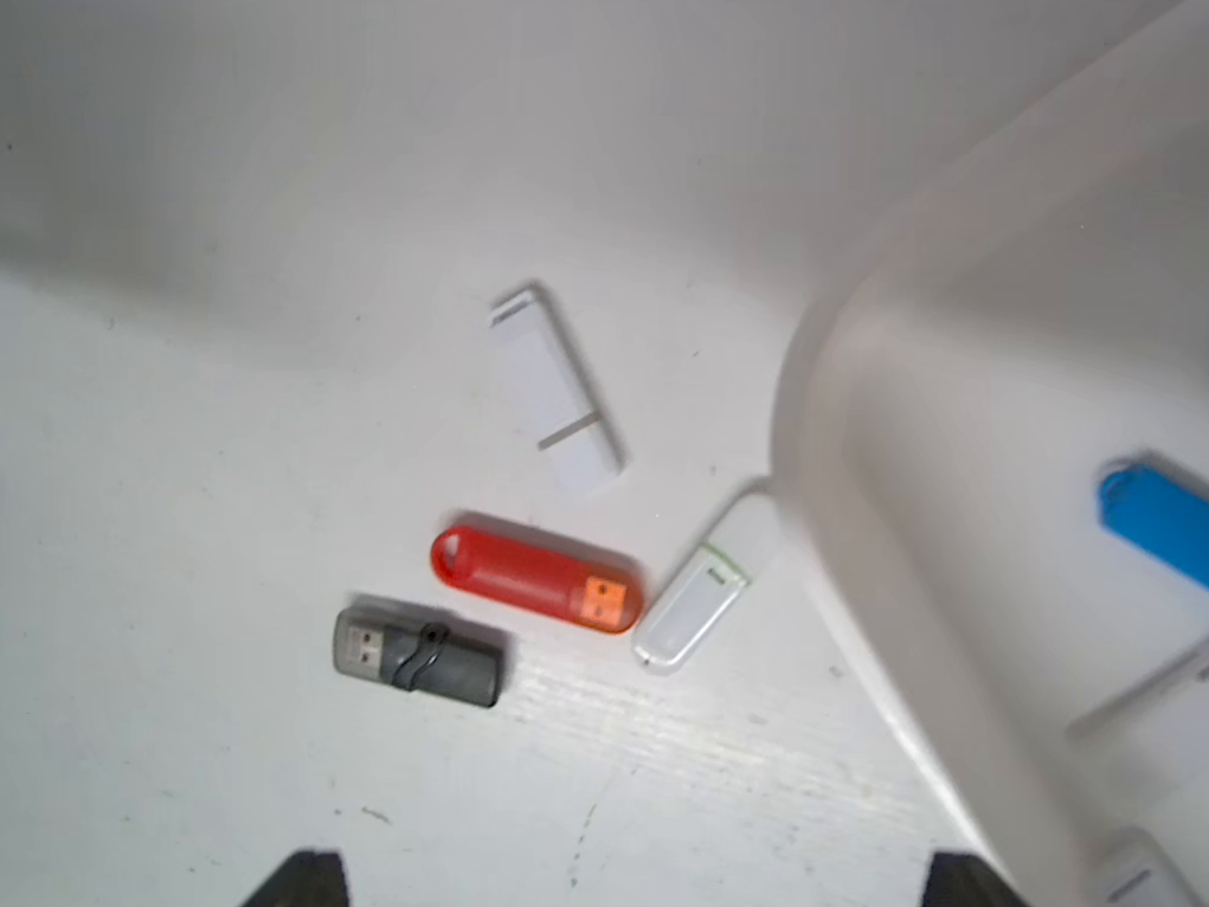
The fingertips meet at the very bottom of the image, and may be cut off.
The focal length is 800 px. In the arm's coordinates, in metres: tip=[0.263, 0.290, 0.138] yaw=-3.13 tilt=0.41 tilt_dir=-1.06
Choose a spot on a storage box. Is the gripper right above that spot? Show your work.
Storage box: pixel (876, 477)
Where the gripper would land: (709, 588)
Offset right in the image ~ 0.042 m
Offset up in the image ~ 0.031 m
Image right, in the arm's axes = (cos(yaw), sin(yaw)) = (cos(-3.13), sin(-3.13)) = (-1.000, -0.012)
Image up, in the arm's axes = (-sin(yaw), cos(yaw)) = (0.012, -1.000)
Move = offset right * image right + offset up * image up = 0.042 * (-1.000, -0.012) + 0.031 * (0.012, -1.000) = (-0.042, -0.032) m
New position = tip + move = (0.263, 0.290) + (-0.042, -0.032) = (0.221, 0.258) m
Length of the move = sqrt((-0.042)**2 + (-0.032)**2) = 0.053 m
Lined up (within 0.02 m)? 0.053 >= 0.02, so no
